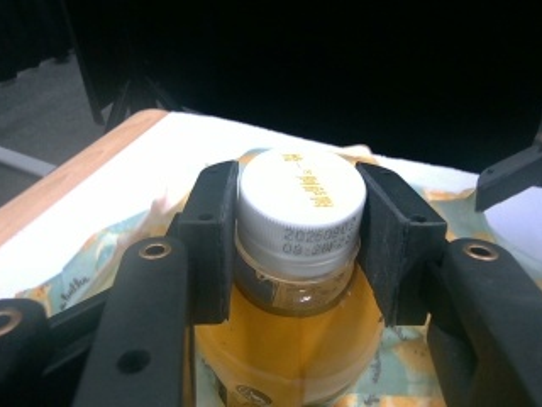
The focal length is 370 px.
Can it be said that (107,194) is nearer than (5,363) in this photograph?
No

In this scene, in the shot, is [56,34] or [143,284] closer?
[143,284]

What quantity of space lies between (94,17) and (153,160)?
3.471ft

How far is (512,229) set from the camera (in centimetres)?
31.9

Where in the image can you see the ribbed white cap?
[300,211]

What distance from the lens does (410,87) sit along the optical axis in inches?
38.88

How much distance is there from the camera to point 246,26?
1104 millimetres

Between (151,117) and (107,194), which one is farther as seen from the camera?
(151,117)

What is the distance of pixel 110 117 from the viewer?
4.426 ft

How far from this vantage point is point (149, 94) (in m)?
1.399

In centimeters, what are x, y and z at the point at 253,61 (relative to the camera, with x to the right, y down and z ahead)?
(-5.6, -44.7, 116.1)

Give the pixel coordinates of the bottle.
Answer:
(293, 331)

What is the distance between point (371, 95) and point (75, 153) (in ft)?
3.901

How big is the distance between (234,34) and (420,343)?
3.694ft

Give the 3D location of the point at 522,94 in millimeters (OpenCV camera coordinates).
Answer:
(608, -264, 882)

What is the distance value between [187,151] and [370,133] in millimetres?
828

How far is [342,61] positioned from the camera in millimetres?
1032

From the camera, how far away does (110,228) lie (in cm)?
19.6

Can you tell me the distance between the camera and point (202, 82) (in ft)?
4.263
